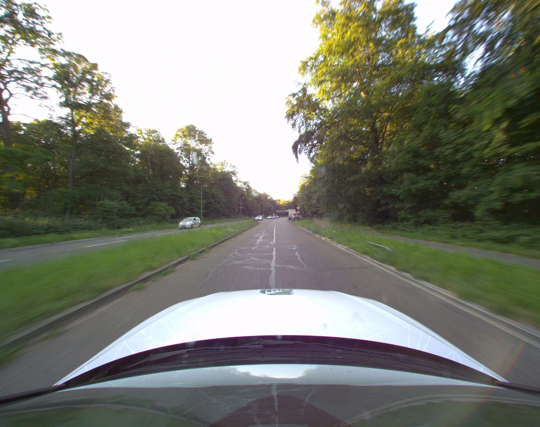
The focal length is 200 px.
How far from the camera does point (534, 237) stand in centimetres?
705

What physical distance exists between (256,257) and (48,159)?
28641mm

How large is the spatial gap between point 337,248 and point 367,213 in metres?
11.8

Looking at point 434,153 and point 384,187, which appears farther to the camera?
point 384,187

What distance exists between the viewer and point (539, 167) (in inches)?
308

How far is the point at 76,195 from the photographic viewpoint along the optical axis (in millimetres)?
24300

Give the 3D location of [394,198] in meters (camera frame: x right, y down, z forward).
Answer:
(9.32, -1.05, 15.56)

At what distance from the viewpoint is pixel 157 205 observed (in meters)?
32.7

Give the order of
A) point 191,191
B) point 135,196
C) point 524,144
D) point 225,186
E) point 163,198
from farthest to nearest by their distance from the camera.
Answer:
point 225,186
point 191,191
point 163,198
point 135,196
point 524,144

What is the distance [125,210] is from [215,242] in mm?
23925

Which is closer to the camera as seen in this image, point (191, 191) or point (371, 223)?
point (371, 223)

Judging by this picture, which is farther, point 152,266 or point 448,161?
point 448,161

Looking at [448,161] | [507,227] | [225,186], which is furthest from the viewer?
[225,186]

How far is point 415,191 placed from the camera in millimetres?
12115

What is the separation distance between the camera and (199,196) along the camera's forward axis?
48093 millimetres

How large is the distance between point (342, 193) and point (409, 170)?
5279 mm

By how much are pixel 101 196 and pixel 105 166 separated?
3.77 metres

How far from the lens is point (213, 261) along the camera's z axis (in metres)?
6.91

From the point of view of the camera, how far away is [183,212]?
43476 mm

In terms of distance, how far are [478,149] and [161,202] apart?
3841cm

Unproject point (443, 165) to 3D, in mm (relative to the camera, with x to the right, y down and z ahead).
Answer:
(9738, -2633, 11599)

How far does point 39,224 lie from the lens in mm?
16948

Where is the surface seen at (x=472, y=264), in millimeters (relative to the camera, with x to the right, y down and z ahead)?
(4546, 1171, 4613)
